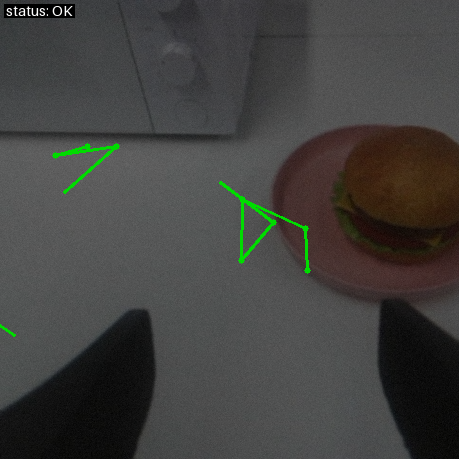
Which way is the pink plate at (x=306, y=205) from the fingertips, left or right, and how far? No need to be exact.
right: 54 mm

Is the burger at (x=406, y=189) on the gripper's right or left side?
right

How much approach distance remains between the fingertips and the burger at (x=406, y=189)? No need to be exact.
241 mm

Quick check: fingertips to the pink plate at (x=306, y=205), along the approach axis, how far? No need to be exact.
338 mm

